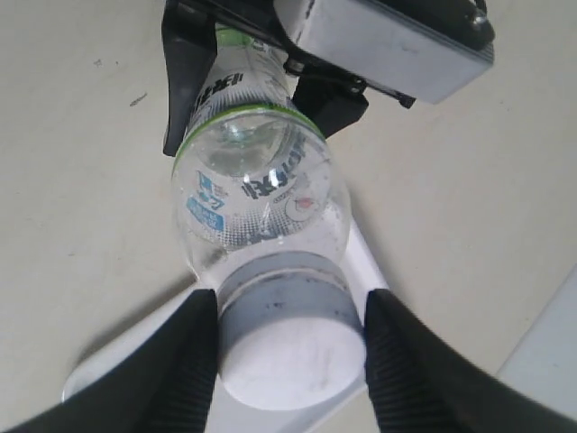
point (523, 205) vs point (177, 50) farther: point (523, 205)
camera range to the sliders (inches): No sliders visible.
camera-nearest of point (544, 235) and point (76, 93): point (76, 93)
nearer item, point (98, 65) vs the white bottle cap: white bottle cap
